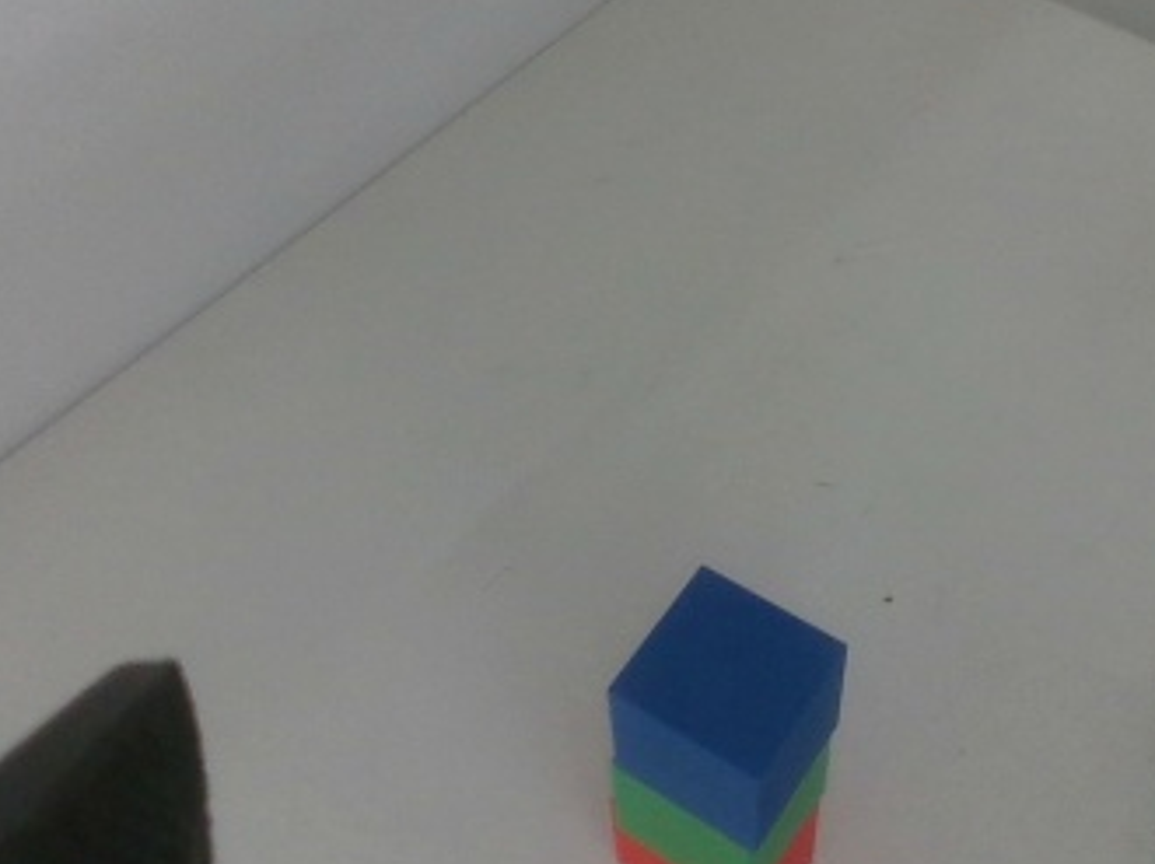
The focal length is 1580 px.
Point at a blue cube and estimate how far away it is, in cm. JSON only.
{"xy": [733, 676], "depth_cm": 45.5}
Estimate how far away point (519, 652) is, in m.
0.635
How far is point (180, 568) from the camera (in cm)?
66.7
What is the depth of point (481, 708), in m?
0.620
